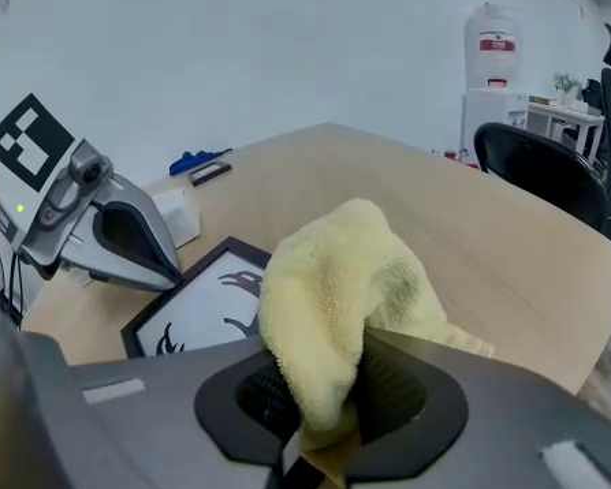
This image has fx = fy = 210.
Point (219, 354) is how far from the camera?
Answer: about 74 millimeters
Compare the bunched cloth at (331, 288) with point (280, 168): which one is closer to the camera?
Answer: the bunched cloth at (331, 288)
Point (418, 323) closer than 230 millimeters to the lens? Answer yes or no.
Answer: yes
